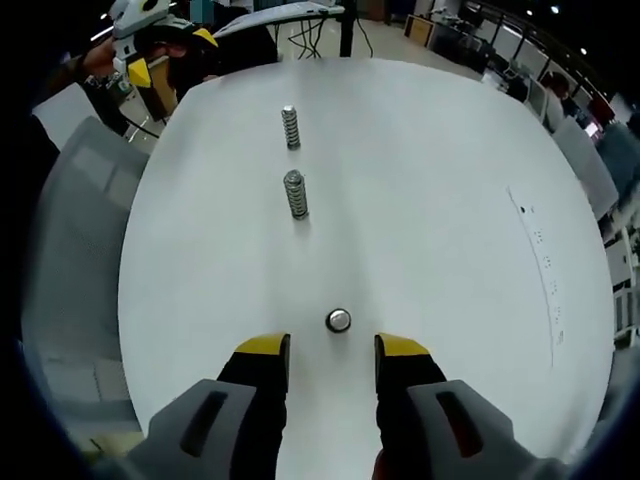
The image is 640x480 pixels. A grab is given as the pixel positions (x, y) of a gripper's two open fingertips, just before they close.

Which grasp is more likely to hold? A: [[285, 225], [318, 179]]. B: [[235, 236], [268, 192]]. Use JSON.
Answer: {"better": "A", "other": "misses"}

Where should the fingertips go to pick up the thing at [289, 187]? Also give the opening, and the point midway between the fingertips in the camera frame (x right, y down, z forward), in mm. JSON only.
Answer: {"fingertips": [[275, 203], [318, 194]], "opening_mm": 38, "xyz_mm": [-27, -40, 178]}

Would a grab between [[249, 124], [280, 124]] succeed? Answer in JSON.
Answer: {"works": false, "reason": "misses"}

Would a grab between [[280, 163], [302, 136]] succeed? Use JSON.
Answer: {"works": false, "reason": "finger_hits_object"}

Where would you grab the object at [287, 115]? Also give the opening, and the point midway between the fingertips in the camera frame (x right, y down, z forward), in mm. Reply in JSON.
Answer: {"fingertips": [[282, 142], [299, 118]], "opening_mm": 46, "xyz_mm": [-42, -131, 213]}

